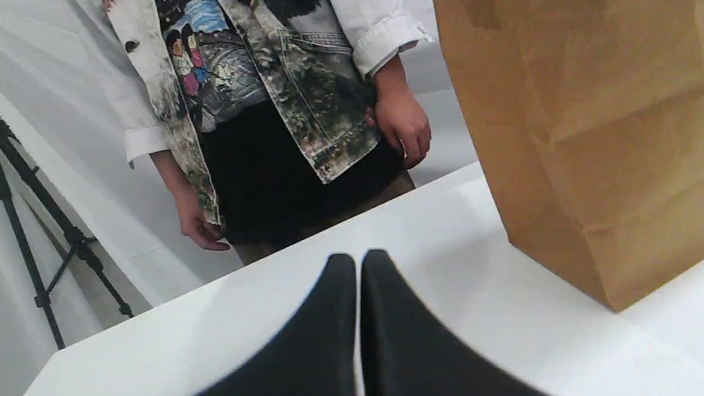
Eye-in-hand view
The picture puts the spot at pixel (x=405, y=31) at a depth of 71.2 centimetres.
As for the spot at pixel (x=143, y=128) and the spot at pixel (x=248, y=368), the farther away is the spot at pixel (x=143, y=128).
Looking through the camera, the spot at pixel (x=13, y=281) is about 132.3 centimetres away.
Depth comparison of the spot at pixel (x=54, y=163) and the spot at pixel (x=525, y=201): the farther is the spot at pixel (x=54, y=163).
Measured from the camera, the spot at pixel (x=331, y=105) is 77.1 centimetres away.
